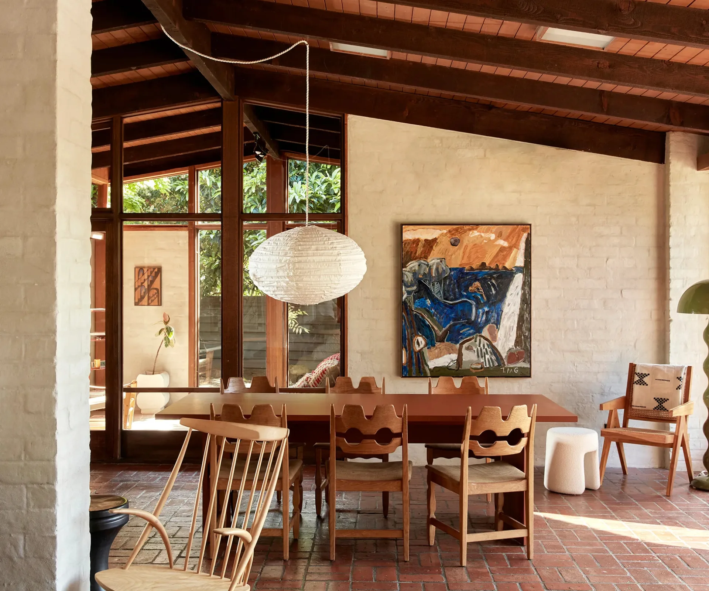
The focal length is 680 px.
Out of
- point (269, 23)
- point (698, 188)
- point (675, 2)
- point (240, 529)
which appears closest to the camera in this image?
point (240, 529)

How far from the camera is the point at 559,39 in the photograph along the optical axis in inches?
189

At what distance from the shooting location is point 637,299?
6.55 meters

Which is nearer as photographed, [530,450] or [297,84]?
[530,450]

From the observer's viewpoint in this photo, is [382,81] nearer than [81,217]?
No

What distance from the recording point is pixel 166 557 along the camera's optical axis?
4.20 metres

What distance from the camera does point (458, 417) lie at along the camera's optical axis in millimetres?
4422

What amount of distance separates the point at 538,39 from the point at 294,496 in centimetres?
364

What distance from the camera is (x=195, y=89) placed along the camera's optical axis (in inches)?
265

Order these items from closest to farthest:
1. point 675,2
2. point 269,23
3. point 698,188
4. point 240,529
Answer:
point 240,529 → point 675,2 → point 269,23 → point 698,188

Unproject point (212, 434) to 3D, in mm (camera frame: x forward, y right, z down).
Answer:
(3383, -706, 694)

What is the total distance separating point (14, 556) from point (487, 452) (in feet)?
8.39

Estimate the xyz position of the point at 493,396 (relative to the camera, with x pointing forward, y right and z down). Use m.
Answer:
(5.30, 1.09, 0.79)

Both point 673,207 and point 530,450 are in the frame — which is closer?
point 530,450

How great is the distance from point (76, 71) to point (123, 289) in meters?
4.21

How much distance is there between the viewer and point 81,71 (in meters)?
2.92

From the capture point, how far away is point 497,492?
13.9 ft

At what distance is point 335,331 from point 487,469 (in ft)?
8.82

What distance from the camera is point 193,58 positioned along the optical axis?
210 inches

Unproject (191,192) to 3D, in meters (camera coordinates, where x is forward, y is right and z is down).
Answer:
(6.84, -1.64, -1.04)

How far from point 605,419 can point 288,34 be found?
4.56m

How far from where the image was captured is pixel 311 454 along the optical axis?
21.9 ft

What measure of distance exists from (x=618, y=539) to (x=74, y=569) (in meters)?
3.43
